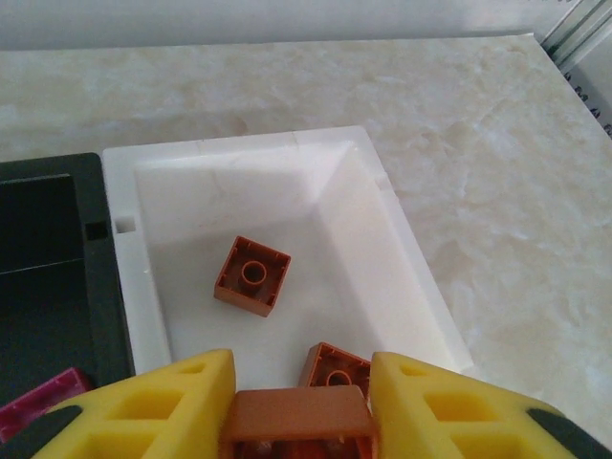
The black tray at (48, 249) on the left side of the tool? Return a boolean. true
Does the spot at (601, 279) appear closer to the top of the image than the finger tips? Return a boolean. true
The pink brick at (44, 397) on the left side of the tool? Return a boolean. true
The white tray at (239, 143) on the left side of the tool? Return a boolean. true
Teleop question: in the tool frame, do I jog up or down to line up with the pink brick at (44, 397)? down
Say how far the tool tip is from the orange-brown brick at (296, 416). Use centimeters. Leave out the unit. 1.3
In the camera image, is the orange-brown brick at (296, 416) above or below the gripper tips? below
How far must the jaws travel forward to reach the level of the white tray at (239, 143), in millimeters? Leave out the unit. 96
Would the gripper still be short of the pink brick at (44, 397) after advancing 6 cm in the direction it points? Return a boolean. false
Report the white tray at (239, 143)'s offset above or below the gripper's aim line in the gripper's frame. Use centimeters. 3.4 up
